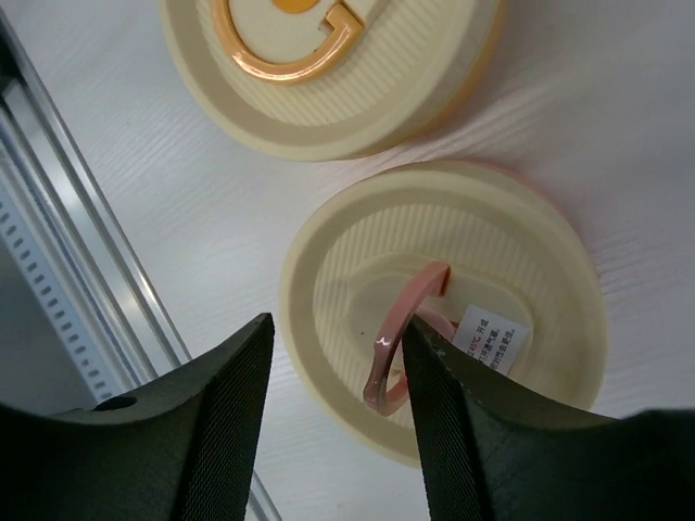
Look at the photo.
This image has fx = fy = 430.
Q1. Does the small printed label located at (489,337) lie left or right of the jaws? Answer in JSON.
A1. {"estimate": "right"}

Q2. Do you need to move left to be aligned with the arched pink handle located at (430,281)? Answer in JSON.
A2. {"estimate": false}

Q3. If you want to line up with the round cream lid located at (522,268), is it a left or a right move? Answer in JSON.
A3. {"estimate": "right"}

